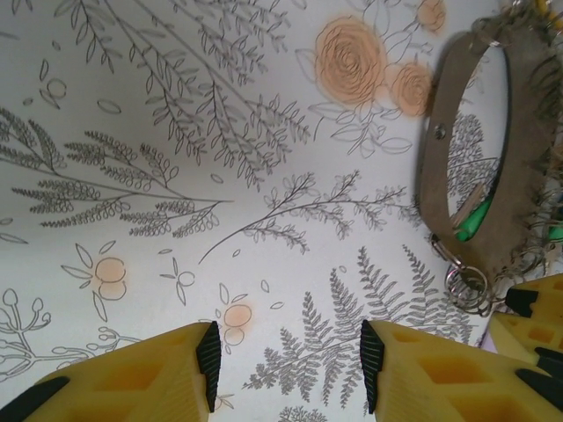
real distance pixel (285, 316) to pixel (465, 75) (centimetres) = 16.5
pixel (465, 75) depth value (centimetres) = 19.1
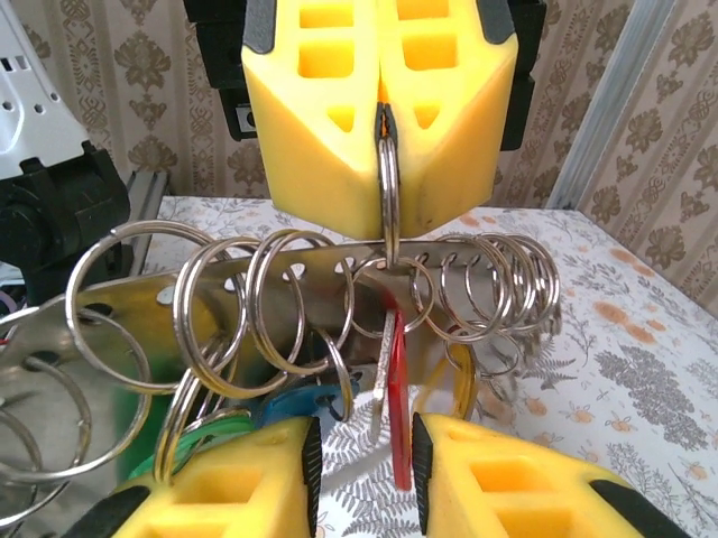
real distance pixel (508, 387) to pixel (56, 165) (centimetres) = 41.7
pixel (66, 21) depth value (centimetres) = 53.3
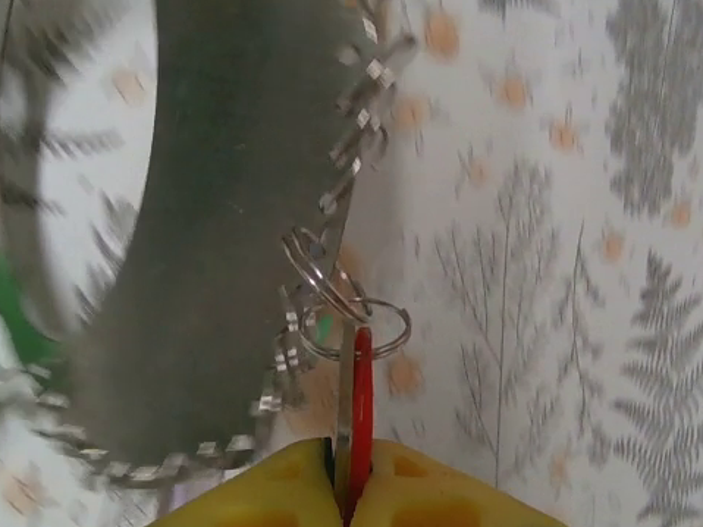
real distance pixel (267, 366) to pixel (19, 125) (centimetres) = 10.8
pixel (326, 313) depth value (centimetres) = 20.8
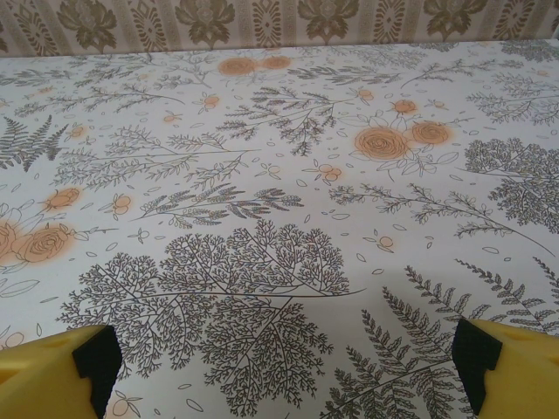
real distance pixel (312, 253) to pixel (350, 212) (centimetres) = 4.0
pixel (519, 331) depth value (centimetres) = 8.0
